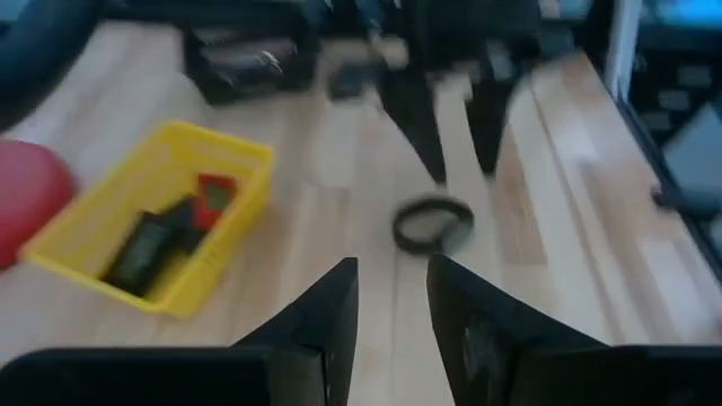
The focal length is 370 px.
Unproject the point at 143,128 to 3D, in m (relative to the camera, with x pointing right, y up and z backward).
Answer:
(-0.246, 0.088, -0.406)

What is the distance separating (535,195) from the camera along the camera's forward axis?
0.361m

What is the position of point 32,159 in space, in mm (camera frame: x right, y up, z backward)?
(-308, 44, -336)

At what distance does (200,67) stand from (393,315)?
0.370 metres

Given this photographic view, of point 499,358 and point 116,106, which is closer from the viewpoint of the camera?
point 499,358

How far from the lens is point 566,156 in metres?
0.396

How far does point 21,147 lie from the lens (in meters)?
0.344

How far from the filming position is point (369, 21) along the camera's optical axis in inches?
20.68

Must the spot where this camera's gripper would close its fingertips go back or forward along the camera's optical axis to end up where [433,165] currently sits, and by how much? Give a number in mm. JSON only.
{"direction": "forward", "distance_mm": 163}

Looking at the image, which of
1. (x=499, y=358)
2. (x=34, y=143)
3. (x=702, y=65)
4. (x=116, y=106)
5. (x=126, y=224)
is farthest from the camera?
(x=702, y=65)

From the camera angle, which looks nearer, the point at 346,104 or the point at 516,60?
the point at 516,60

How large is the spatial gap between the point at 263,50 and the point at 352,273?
471 mm

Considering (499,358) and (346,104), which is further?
(346,104)

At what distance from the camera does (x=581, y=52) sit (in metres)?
0.531

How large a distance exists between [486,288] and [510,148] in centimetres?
35.6

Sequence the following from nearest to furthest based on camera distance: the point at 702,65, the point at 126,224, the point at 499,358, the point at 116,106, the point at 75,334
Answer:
the point at 499,358 → the point at 75,334 → the point at 126,224 → the point at 116,106 → the point at 702,65

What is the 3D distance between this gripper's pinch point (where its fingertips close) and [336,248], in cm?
21.1

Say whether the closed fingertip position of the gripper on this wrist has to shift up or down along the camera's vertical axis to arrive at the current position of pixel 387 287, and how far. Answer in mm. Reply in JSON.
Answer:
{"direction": "down", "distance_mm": 46}

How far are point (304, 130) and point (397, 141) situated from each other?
0.105 meters

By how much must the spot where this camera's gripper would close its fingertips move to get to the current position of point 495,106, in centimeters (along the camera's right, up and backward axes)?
(8.8, 9.3, -16.1)

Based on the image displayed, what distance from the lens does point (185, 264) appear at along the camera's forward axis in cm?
30.0

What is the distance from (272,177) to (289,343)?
321 mm

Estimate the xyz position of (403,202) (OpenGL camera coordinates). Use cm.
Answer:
(3.8, 0.4, -35.1)

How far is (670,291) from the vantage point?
300 mm

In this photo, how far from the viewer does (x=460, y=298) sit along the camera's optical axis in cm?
7.8

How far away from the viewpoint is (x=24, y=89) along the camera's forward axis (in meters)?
0.434

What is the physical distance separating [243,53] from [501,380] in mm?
509
